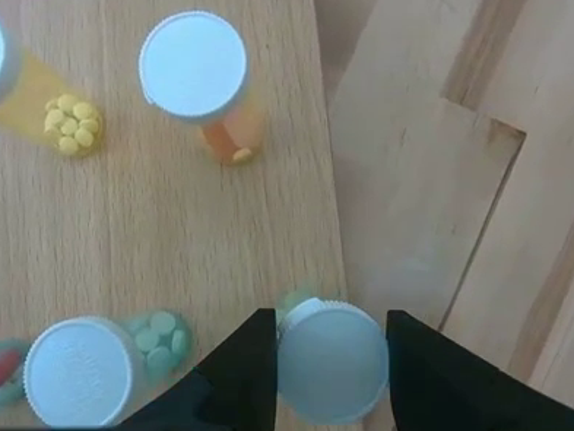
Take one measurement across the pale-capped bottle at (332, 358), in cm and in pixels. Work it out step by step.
True span: about 2.7 cm
Endpoints: (332, 300), (332, 424)
Span in pixels = 424 - 300 = 124 px
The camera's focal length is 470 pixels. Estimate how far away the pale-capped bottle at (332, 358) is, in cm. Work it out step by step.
Depth = focal length * true span / span in pixels = 470 * 2.7 / 124 = 10.2 cm
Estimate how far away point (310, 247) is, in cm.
16.8
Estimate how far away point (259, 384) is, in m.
0.08
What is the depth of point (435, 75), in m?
0.21
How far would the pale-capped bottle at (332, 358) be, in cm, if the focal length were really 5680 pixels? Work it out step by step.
Depth = focal length * true span / span in pixels = 5680 * 2.7 / 124 = 123.7 cm
